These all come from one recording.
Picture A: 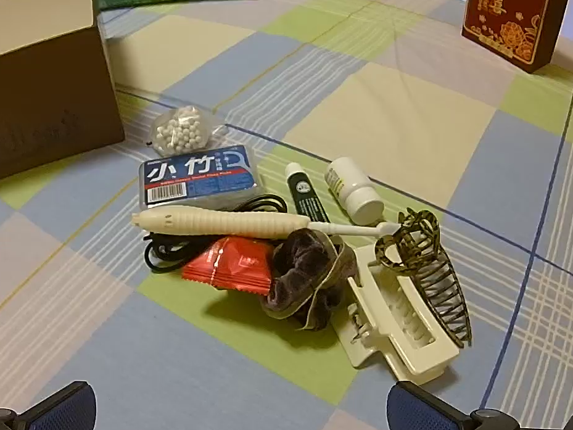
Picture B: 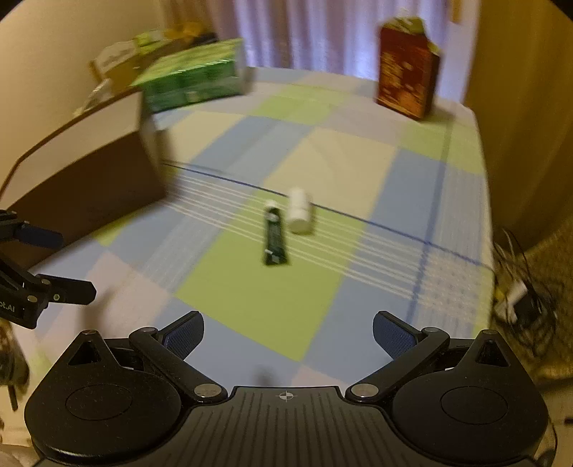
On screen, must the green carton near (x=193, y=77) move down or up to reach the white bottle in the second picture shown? Down.
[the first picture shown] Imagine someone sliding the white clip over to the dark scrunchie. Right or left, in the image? Left.
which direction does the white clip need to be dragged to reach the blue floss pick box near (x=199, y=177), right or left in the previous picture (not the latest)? Left.
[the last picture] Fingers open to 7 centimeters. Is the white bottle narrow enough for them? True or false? True.
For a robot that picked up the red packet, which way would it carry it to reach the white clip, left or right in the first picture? Right.
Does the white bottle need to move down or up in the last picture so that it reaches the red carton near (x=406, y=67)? Up.
